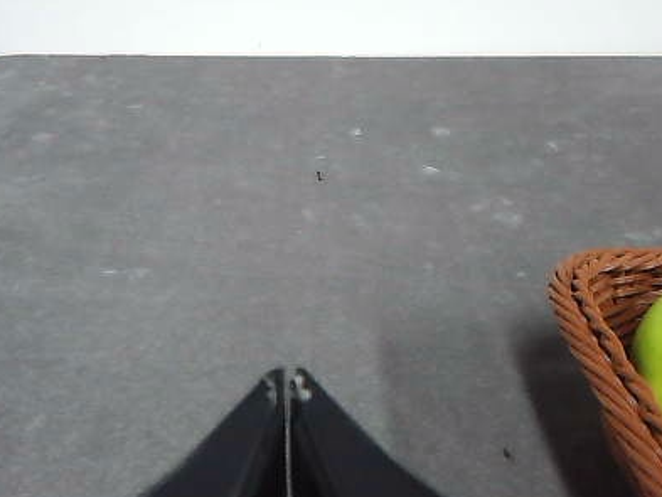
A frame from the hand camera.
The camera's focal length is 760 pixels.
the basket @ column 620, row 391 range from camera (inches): 9.3
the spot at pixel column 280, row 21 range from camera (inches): 29.1
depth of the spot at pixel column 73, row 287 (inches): 15.5
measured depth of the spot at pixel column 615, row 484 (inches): 11.5
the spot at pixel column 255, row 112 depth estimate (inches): 24.5
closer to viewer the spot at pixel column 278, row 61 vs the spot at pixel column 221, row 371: spot at pixel column 221, row 371
